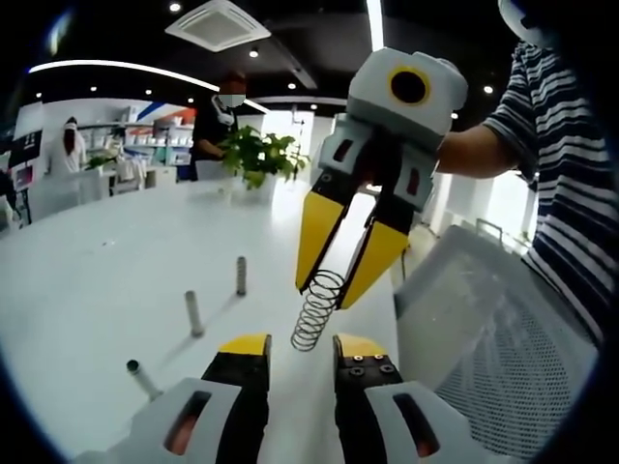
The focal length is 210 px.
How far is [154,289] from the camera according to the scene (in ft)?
0.769

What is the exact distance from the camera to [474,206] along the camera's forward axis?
327.6cm

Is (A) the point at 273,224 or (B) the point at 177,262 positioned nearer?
(B) the point at 177,262

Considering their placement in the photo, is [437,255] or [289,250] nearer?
[437,255]

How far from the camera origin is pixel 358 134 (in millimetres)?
126

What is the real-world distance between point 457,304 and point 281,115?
5.697 meters

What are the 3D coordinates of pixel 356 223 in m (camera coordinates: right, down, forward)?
(0.187, -0.060, 0.752)

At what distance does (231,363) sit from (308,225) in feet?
0.239

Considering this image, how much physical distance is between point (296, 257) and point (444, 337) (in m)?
0.311

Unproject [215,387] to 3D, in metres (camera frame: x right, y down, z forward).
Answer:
(-0.033, 0.053, 0.054)

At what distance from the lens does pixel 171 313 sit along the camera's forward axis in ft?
0.676

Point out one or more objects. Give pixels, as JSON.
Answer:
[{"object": "spring", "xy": [314, 317]}, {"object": "worktop", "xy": [97, 261]}]

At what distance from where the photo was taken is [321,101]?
4.095 metres

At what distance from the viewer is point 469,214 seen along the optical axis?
3.384 metres

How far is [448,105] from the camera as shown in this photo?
0.089 m

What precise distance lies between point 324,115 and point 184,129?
3453 millimetres

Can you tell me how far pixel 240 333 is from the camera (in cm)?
20.9
